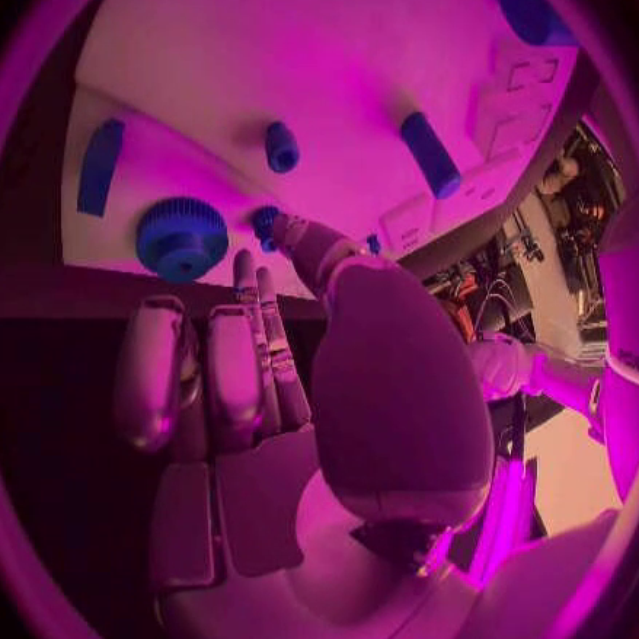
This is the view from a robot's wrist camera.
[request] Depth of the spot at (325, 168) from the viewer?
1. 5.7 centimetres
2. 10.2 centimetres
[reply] 2
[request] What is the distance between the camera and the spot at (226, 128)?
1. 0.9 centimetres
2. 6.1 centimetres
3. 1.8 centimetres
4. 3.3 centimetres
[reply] 2
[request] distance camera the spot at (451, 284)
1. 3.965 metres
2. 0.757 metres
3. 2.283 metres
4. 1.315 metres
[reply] 4
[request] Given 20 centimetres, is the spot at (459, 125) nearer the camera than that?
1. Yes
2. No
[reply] 1
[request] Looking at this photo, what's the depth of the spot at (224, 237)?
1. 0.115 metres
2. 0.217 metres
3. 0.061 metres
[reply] 1
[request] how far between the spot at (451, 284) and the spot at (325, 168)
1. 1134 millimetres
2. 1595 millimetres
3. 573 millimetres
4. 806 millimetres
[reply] 2
